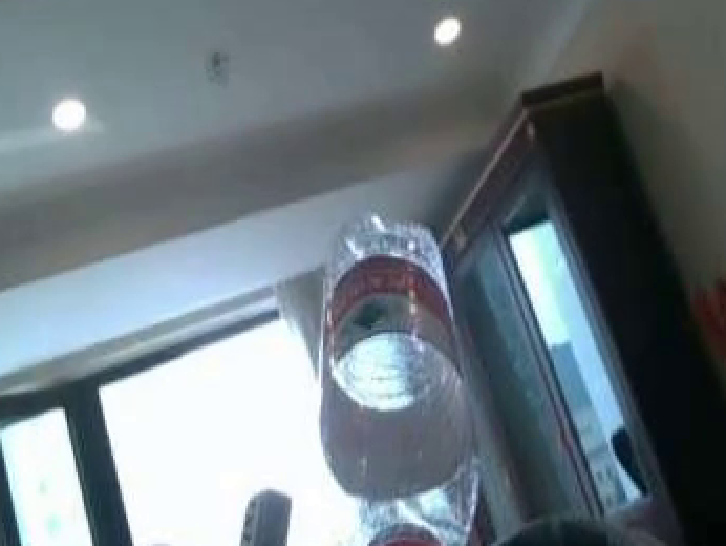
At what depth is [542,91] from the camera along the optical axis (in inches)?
114.27

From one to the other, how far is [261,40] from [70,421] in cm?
223.0

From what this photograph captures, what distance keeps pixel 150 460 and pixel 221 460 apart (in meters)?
0.423

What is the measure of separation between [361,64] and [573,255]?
111.7 cm

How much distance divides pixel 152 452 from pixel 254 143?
5.568 ft

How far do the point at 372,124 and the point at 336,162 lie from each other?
0.816 ft

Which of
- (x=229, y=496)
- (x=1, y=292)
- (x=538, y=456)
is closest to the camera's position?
(x=1, y=292)

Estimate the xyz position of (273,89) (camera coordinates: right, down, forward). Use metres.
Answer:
(-0.376, -0.574, 2.948)

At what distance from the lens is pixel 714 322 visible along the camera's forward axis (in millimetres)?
2384

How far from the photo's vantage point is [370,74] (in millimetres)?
3197

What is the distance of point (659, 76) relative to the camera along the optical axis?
2.745 m

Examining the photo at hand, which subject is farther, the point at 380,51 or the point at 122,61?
the point at 380,51

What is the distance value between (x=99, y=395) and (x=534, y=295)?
258.5 centimetres

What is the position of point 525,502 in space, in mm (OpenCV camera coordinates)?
(812, 860, 3338)

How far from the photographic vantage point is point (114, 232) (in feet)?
9.657

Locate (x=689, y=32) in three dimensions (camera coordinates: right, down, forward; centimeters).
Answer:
(120.6, -66.0, 259.5)

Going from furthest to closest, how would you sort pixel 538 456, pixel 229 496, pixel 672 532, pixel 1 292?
pixel 229 496 > pixel 538 456 > pixel 1 292 > pixel 672 532

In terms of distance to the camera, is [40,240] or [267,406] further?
[267,406]

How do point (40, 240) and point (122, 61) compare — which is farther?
point (40, 240)

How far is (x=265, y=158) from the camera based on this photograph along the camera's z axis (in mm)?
3265

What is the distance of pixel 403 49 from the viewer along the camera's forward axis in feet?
10.371

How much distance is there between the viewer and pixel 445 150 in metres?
3.627

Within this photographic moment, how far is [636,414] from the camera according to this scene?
8.330 feet
